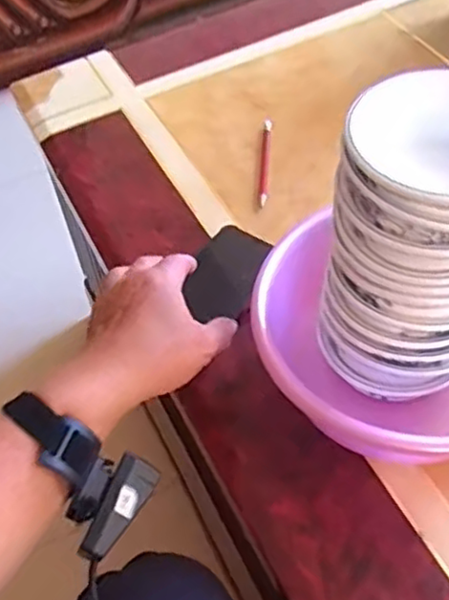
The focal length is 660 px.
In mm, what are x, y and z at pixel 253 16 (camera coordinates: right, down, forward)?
(36, -364, 928)

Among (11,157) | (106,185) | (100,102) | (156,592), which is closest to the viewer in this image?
(156,592)

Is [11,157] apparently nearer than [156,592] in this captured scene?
No

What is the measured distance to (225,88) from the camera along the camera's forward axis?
0.812 m

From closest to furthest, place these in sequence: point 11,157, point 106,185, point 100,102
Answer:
point 106,185
point 100,102
point 11,157

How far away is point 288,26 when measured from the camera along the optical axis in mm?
932

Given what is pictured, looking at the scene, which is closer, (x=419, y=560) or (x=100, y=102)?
(x=419, y=560)

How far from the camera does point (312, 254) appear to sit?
52.5 cm

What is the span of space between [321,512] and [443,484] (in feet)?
0.296

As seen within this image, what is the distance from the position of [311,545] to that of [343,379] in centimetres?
12.7

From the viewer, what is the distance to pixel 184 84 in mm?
828

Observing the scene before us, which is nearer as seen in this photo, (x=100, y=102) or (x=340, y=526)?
(x=340, y=526)

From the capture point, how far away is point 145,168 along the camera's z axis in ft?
2.387

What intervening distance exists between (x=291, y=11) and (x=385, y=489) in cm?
69.0

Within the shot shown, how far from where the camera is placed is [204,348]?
45.5 cm

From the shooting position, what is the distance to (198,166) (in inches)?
28.65

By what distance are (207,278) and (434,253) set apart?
0.262m

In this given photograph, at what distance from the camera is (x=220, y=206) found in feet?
2.257

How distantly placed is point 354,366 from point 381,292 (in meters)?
0.081

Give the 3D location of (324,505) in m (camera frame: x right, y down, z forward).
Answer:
(0.071, 0.147, 0.461)

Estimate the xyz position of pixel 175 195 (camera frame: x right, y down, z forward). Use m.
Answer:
(-0.052, -0.104, 0.701)

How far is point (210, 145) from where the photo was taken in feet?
2.441

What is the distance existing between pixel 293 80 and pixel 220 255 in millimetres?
302
